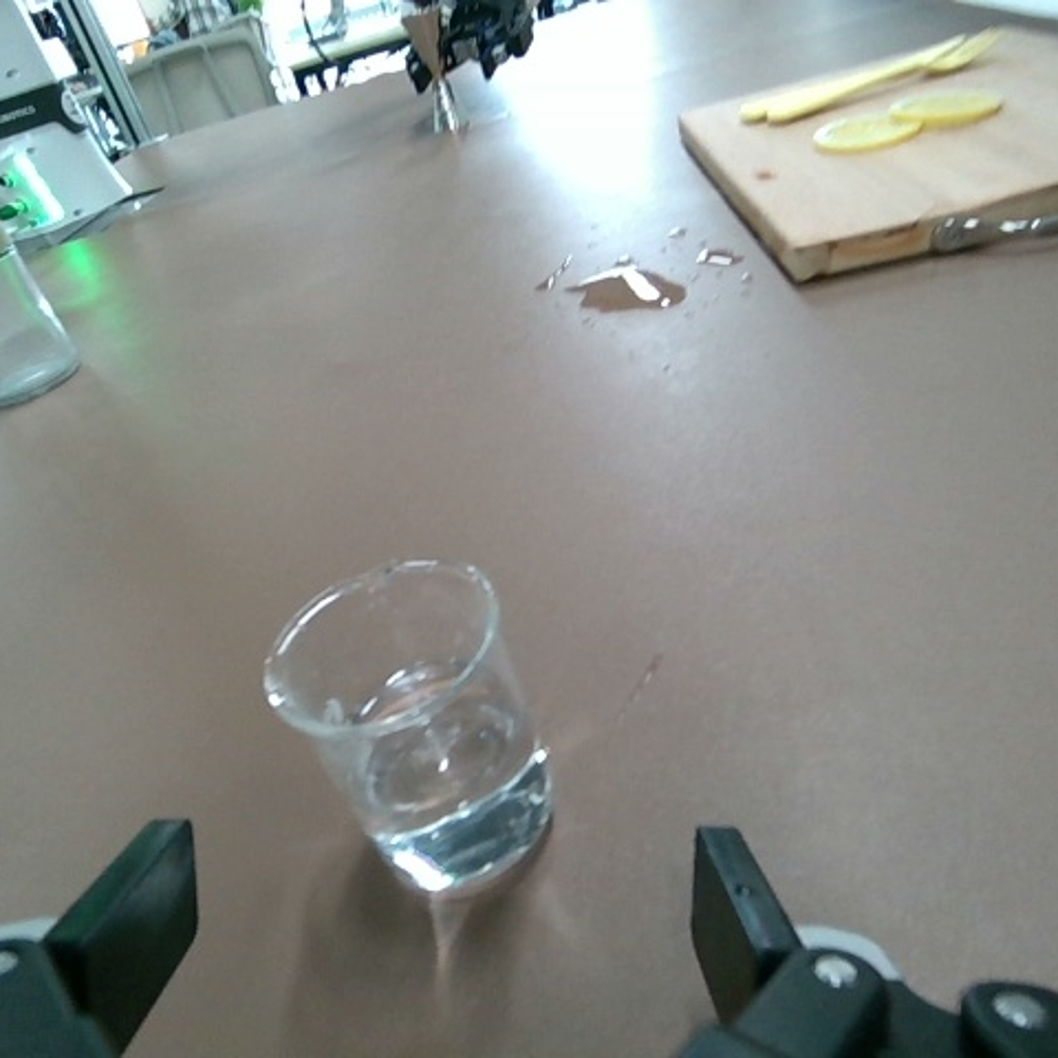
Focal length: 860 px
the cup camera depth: 0.159 m.
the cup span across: 0.042 m.
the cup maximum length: 0.074 m.
